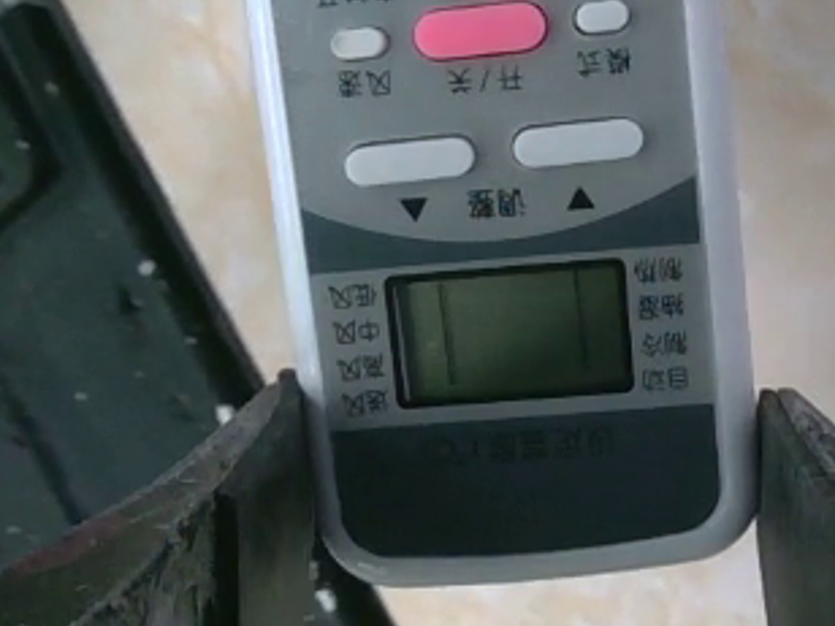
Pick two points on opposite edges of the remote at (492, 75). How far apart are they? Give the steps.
True size: about 5.1 cm
Edge pixels: (262, 96), (723, 55)
Size in the image = sqrt((723 - 262)^2 + (96 - 55)^2) = 463 px
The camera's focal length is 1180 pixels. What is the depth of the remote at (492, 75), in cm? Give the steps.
Depth = focal length * true size / size in the image = 1180 * 5.1 / 463 = 13.0 cm
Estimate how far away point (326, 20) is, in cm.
12.6
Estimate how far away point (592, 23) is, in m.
0.125
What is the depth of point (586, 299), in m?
0.131
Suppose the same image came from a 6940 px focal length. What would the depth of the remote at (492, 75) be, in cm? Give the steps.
Depth = focal length * true size / size in the image = 6940 * 5.1 / 463 = 76.4 cm
